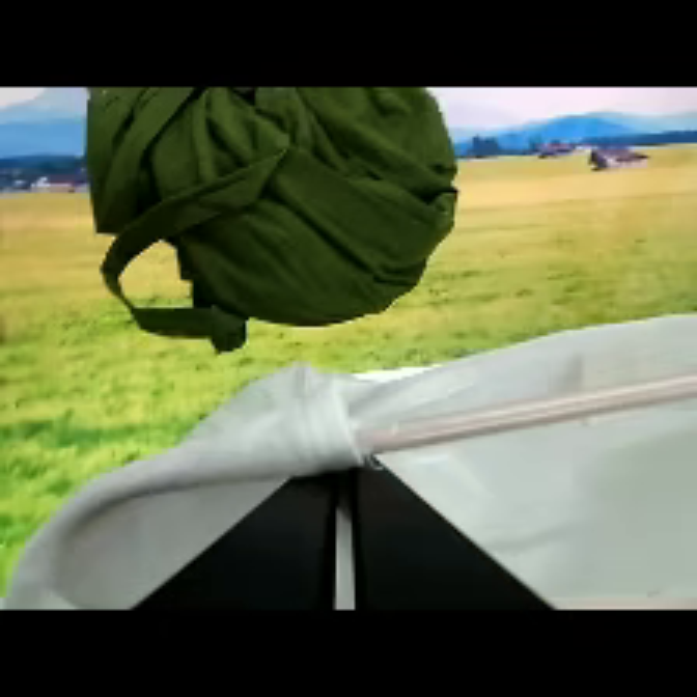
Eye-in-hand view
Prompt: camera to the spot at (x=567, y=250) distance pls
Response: Approximately 72.2 cm

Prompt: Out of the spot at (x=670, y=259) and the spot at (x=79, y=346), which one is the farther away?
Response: The spot at (x=670, y=259)

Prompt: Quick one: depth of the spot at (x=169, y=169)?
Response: Approximately 64.4 cm

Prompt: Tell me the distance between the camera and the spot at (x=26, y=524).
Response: Approximately 55.6 cm

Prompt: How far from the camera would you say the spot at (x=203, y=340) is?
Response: Approximately 63.7 cm

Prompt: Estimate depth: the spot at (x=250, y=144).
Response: Approximately 63.7 cm

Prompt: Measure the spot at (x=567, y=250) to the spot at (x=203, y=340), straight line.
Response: Approximately 36.0 cm

